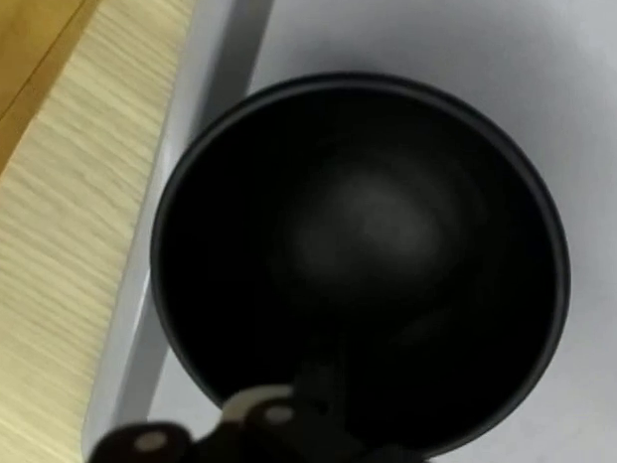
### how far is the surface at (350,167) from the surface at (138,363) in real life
11.8 centimetres

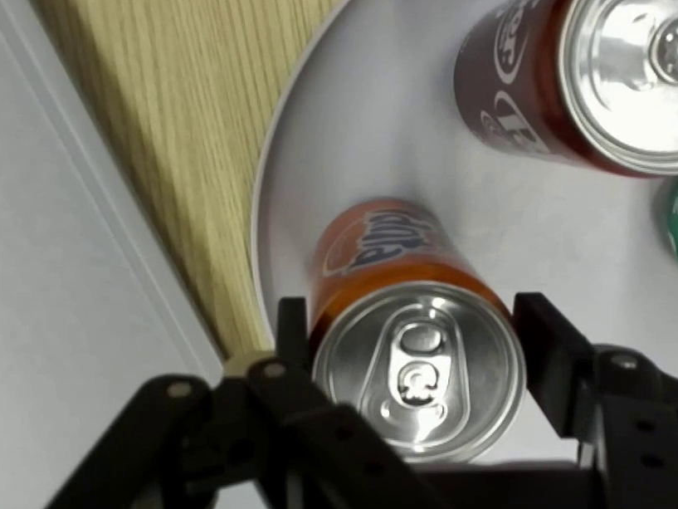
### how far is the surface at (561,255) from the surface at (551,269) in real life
0.7 centimetres

